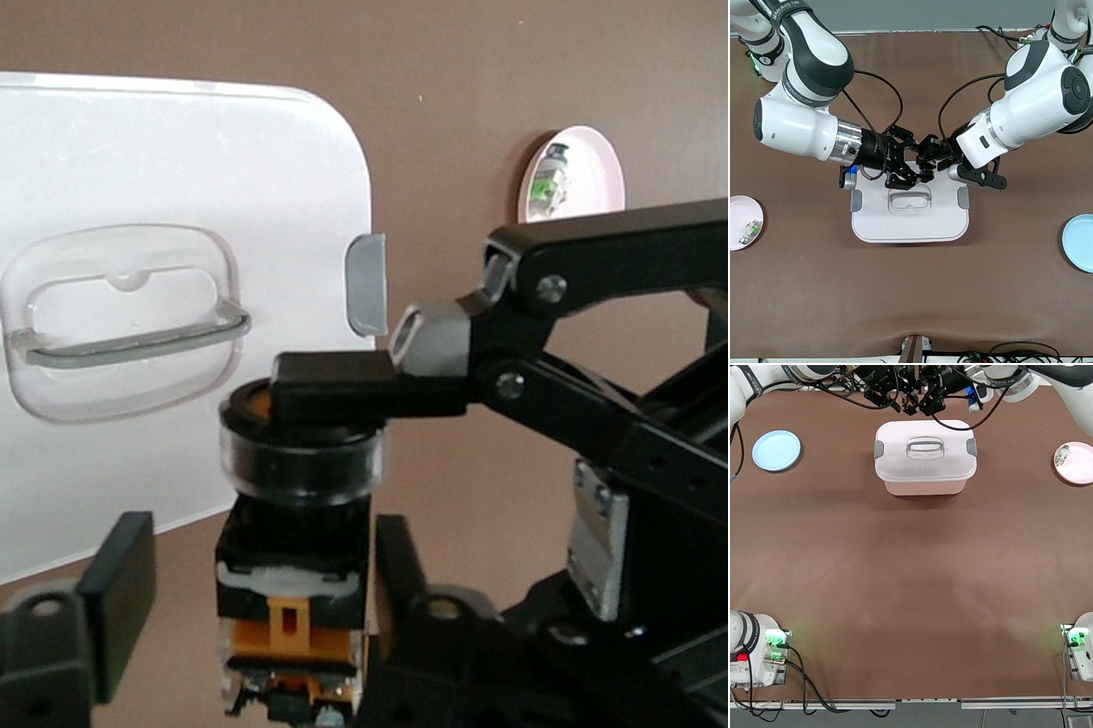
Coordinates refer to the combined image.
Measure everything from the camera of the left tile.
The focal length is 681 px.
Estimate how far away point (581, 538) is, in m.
0.15
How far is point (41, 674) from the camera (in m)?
0.09
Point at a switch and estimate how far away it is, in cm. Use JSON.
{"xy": [295, 543], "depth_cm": 12.5}
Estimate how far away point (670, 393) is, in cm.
13.9
